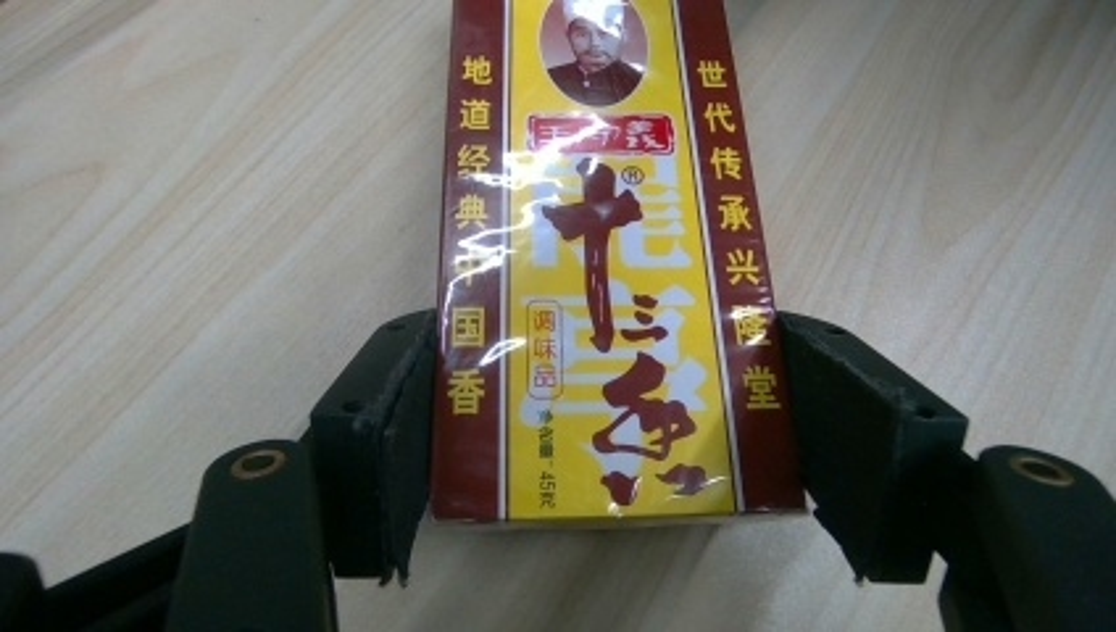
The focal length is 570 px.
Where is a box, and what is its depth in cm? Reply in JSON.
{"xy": [614, 414], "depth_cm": 7.9}
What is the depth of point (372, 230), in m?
0.127
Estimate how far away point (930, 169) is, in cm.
13.9
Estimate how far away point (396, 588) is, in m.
0.103
